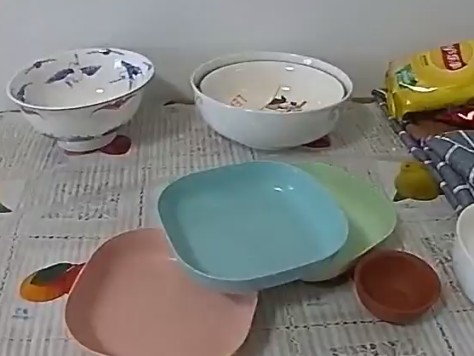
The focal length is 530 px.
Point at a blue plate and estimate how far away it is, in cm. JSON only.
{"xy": [248, 226], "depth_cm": 44.8}
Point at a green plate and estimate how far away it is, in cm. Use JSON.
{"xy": [367, 208], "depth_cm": 51.1}
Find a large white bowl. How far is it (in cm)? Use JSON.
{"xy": [230, 84], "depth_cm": 68.2}
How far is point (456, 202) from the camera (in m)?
0.54
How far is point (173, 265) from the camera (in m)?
0.44
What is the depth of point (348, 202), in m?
0.53
